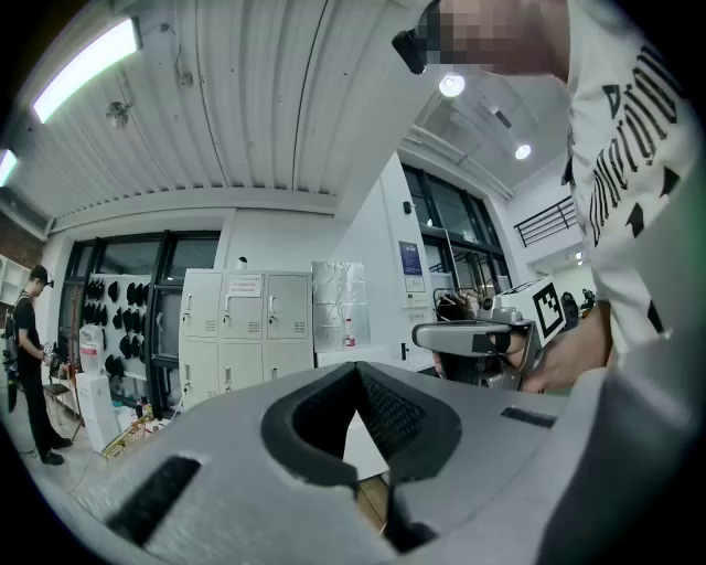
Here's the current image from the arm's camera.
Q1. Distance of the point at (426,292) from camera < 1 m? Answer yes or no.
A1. no

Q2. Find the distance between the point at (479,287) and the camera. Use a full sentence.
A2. The distance from the camera to the point at (479,287) comes out to 2.94 m.

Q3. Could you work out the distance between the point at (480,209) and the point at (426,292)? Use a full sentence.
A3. The distance separating the point at (480,209) and the point at (426,292) is roughly 4.26 m.

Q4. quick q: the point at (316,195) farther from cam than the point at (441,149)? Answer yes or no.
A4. no

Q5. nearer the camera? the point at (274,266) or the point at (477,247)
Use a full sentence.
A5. Between the point at (274,266) and the point at (477,247), the one closer to the camera is the point at (274,266).

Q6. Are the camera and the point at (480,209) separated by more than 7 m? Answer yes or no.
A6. no

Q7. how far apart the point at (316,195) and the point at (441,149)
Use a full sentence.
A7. Between the point at (316,195) and the point at (441,149), the distance is 3.59 m.

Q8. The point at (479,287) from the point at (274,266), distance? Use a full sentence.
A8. The actual distance between the point at (479,287) and the point at (274,266) is close to 3.65 m.

